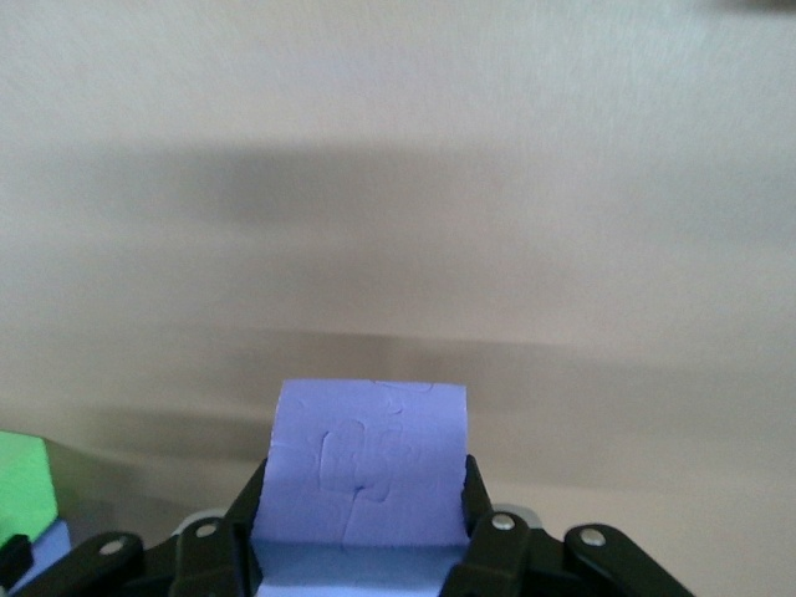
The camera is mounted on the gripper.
**Give me the width of the purple block at (x=366, y=465), please. Tell me briefly.**
The purple block at (x=366, y=465): about 55 mm.

**Which would the camera see as farther away: the green block at (x=29, y=509) or the purple block at (x=366, y=465)? Answer in a sentence.**
That would be the green block.

